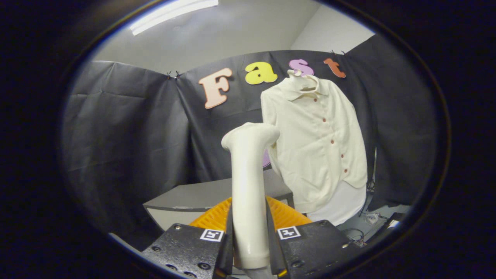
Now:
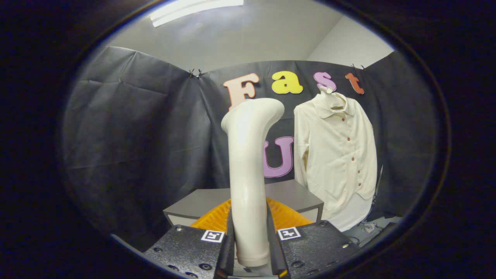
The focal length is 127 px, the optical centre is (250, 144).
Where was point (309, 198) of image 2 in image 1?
[277, 186]
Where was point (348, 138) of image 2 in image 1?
[324, 119]
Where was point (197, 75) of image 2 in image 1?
[174, 76]
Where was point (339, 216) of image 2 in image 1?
[327, 207]
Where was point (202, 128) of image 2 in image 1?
[180, 126]
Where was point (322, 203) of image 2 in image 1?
[290, 193]
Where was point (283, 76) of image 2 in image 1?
[256, 67]
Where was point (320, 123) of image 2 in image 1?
[288, 105]
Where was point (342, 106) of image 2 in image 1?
[314, 87]
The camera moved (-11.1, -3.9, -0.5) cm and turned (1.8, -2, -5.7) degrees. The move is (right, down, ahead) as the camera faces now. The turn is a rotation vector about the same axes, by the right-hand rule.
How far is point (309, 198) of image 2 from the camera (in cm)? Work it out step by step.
Same point in image 1: (277, 186)
Lens distortion: too large to triangulate
Depth ~ 33.8 cm
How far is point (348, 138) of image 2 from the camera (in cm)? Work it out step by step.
Same point in image 1: (324, 119)
Lens distortion: too large to triangulate
Depth ~ 43.8 cm
